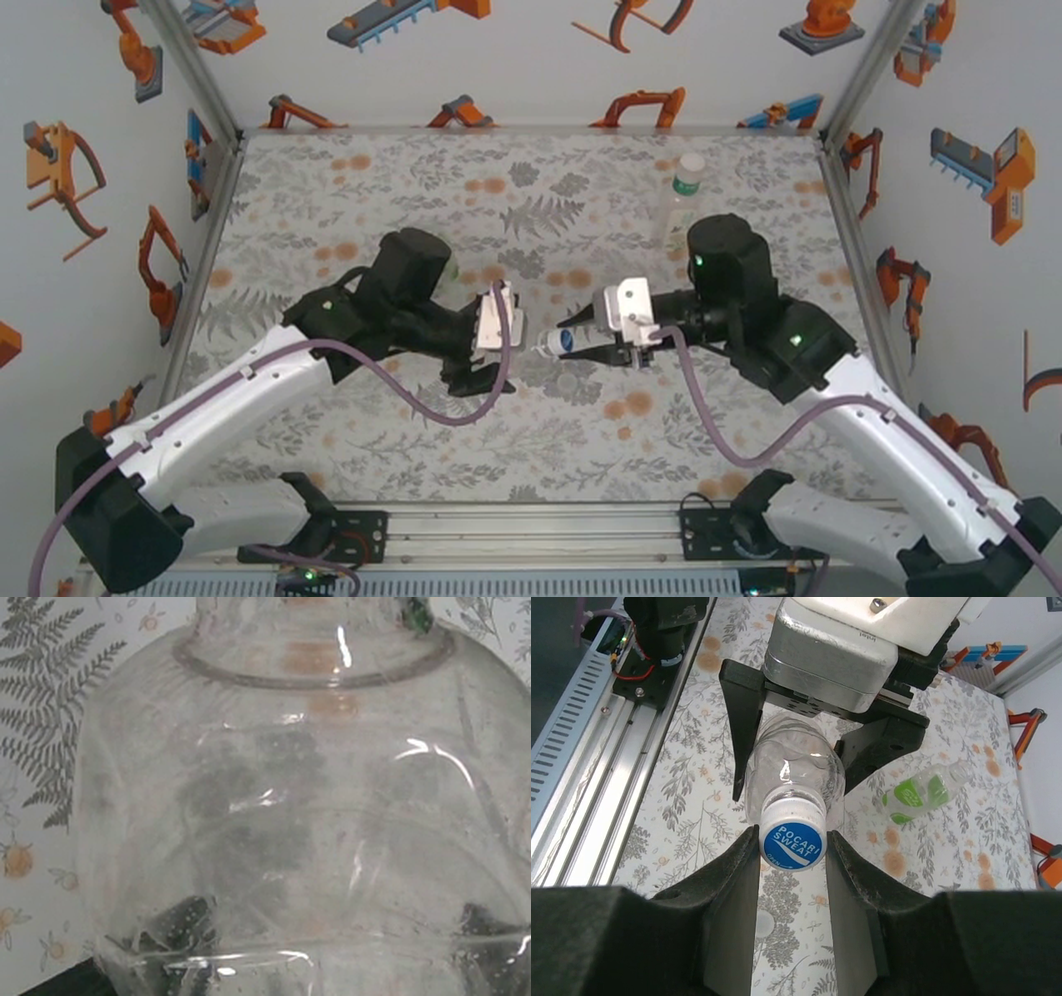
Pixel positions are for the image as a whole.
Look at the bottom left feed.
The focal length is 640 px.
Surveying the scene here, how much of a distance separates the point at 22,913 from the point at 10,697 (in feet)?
0.43

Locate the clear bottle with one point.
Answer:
[328, 931]

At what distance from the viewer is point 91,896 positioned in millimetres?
369

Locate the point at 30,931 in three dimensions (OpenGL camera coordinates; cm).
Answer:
(-13.4, -7.8, -37.6)

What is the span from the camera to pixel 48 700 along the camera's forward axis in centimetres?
40.4

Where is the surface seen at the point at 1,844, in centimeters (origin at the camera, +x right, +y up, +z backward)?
(-15.5, -2.9, -39.2)

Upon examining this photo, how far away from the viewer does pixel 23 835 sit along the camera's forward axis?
38.9 centimetres

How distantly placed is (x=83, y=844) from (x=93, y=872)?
0.02 meters

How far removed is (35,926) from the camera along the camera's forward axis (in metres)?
0.38

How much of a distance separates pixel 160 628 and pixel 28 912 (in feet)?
0.60

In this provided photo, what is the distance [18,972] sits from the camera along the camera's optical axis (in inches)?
14.67

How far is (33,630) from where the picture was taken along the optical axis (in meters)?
0.42

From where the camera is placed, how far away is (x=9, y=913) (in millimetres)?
381

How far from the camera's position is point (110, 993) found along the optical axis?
0.10 m
